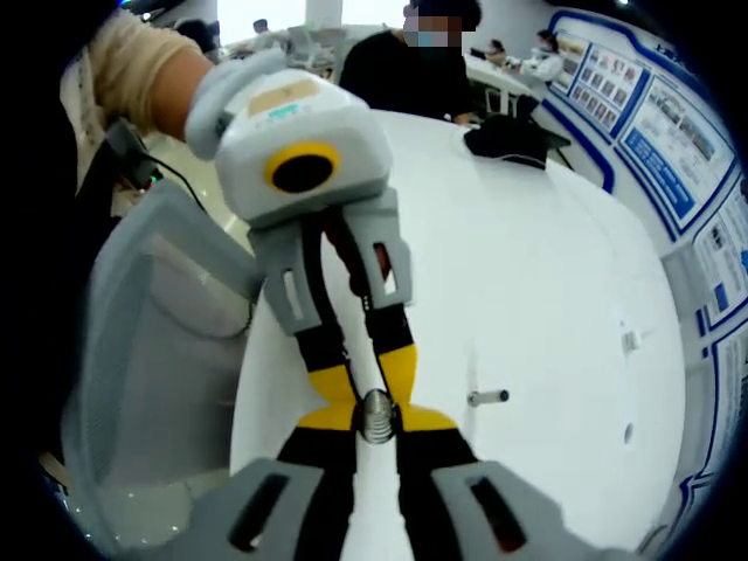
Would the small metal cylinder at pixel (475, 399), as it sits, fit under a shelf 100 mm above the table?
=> Yep.
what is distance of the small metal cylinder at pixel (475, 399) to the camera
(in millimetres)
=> That's 213 mm.
